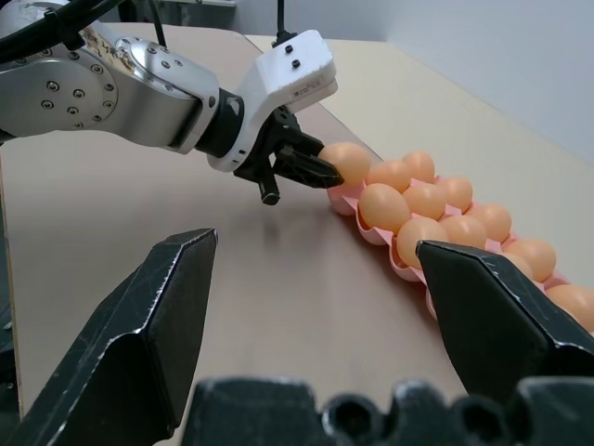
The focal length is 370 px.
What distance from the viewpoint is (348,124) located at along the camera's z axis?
1.670ft

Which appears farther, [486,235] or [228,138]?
[486,235]

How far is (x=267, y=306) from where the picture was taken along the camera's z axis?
27.1 centimetres

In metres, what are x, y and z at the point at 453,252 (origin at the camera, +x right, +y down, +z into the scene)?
(0.038, 0.008, 0.086)

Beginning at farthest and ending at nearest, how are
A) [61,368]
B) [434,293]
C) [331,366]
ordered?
[331,366] → [434,293] → [61,368]

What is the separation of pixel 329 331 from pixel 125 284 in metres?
0.217

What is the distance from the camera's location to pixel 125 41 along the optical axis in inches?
8.59

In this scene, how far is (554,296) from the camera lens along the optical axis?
0.929 ft

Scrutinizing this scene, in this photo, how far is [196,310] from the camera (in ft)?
0.268

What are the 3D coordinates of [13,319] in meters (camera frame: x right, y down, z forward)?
(-0.172, 0.061, 0.223)

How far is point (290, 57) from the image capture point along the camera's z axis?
0.251 meters

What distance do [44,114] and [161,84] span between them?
0.066 m

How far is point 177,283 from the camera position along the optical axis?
69 millimetres

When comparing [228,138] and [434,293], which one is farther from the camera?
[228,138]

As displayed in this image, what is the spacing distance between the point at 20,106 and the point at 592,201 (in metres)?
0.636

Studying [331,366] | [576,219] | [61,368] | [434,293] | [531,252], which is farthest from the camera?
[576,219]

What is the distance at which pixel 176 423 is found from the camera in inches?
2.64

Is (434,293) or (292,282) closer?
(434,293)

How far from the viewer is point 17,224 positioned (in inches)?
10.71

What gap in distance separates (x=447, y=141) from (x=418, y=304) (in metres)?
0.324

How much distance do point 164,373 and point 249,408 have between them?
0.021 metres

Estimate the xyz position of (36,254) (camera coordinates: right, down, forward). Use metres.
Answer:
(-0.182, 0.024, 0.258)
